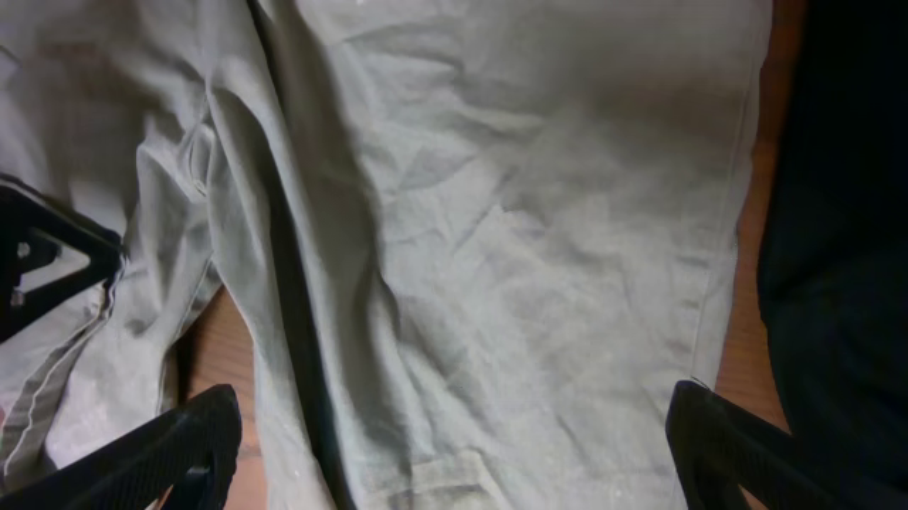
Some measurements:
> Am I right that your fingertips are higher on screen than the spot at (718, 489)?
yes
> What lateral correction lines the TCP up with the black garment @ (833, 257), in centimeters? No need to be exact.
right: 16
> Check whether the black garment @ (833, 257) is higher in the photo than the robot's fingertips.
yes
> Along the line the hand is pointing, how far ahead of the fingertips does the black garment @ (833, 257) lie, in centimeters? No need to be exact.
10
